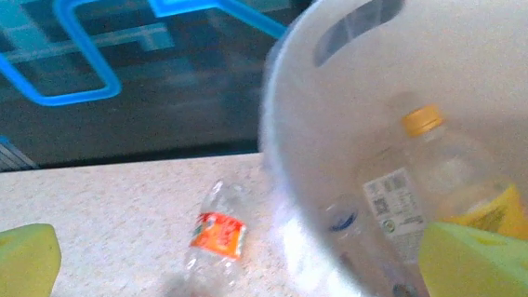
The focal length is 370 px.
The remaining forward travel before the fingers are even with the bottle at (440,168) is 204 mm.
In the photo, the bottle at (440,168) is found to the right of the gripper.
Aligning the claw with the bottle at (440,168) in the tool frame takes 188 mm right and 126 mm down.
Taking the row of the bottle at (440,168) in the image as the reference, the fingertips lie below it.
